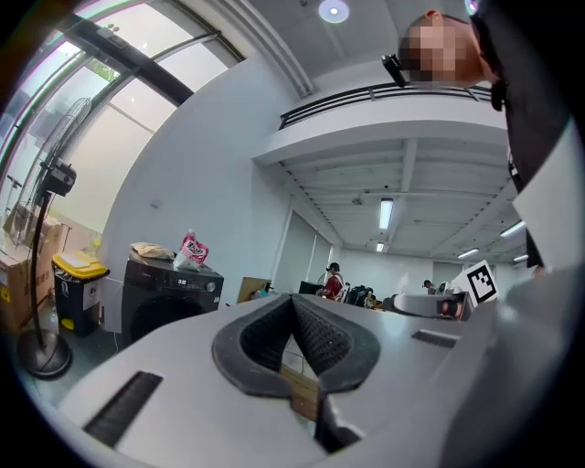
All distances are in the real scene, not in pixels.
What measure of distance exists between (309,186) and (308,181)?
17.2 centimetres

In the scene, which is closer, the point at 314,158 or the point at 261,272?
the point at 314,158

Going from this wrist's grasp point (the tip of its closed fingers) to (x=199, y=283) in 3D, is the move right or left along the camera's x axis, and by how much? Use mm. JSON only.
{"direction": "left", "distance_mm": 561}

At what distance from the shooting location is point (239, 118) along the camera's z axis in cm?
153.9

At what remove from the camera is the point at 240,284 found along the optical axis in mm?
1880

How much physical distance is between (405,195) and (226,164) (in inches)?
101.65

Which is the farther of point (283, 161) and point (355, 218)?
point (355, 218)

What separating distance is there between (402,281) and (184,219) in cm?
619.1

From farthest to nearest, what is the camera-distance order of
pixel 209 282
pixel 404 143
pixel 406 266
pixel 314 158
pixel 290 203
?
1. pixel 406 266
2. pixel 290 203
3. pixel 314 158
4. pixel 404 143
5. pixel 209 282

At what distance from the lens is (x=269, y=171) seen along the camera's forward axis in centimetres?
215.0

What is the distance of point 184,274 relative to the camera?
644 mm

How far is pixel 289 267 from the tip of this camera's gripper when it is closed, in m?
3.009

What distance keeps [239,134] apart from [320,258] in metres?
4.111

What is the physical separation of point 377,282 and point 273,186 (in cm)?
493.1

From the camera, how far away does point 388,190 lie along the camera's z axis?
2069 millimetres

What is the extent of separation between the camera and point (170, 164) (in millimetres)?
1016

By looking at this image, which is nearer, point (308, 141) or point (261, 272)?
point (308, 141)

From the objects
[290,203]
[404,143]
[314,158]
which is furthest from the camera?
[290,203]

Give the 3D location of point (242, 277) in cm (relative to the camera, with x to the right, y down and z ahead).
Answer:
(-70.8, 67.4, 190.3)

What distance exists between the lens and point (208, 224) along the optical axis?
4.745 ft

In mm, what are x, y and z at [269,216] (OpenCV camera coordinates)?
(-367, -255, 2279)

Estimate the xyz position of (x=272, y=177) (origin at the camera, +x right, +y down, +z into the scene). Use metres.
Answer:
(-0.310, -0.911, 2.242)

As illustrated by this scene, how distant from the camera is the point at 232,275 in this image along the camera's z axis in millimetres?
1759

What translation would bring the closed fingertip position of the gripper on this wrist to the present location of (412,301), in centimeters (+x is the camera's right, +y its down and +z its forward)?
(16.9, 4.9, 4.0)

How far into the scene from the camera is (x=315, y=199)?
3105 millimetres

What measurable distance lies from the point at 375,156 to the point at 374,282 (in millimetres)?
4652

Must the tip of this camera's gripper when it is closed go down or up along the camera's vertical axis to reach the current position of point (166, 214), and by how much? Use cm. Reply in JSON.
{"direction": "up", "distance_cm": 21.8}
